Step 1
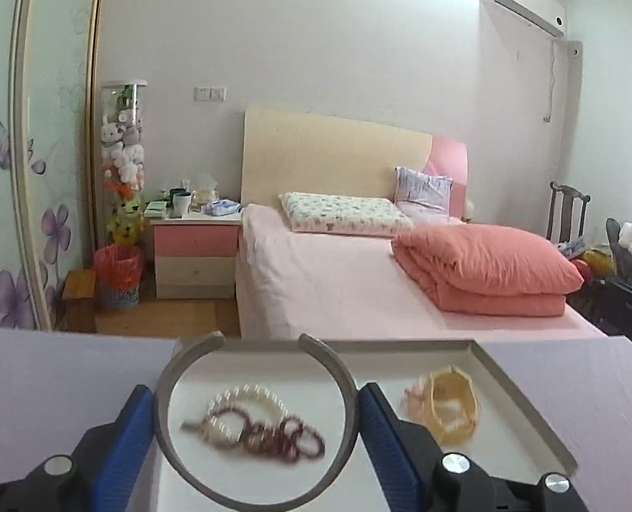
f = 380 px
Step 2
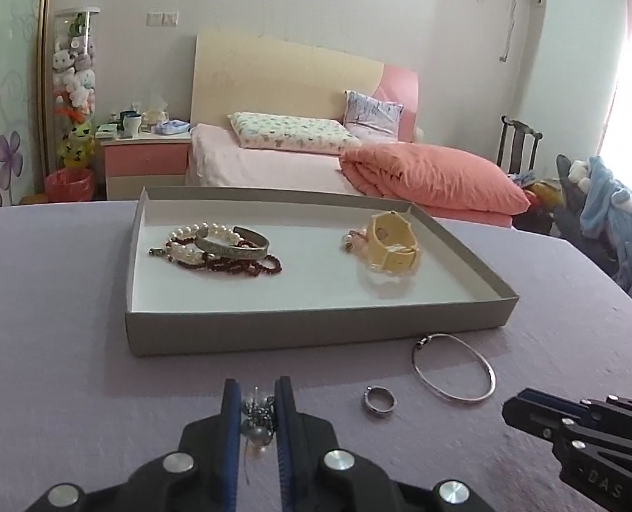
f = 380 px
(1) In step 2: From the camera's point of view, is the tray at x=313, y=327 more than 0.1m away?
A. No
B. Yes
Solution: B.
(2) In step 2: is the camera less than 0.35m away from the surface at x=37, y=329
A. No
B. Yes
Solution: B.
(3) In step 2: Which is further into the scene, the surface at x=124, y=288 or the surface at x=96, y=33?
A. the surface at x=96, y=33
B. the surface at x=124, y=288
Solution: A.
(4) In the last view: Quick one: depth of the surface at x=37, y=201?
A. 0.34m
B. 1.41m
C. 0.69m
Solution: B.
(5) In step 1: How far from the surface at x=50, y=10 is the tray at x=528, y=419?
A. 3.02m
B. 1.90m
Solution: B.
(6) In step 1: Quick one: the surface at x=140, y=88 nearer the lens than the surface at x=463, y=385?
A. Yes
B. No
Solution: B.
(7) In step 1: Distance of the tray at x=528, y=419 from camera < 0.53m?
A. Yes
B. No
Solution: A.
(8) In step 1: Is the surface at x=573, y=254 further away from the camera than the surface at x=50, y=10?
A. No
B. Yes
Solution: B.
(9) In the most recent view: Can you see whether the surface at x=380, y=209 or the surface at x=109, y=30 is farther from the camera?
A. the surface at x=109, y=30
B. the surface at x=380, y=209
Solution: A.
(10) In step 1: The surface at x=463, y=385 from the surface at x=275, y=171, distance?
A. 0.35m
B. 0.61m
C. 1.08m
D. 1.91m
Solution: D.
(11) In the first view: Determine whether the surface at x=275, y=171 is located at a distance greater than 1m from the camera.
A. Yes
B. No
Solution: A.
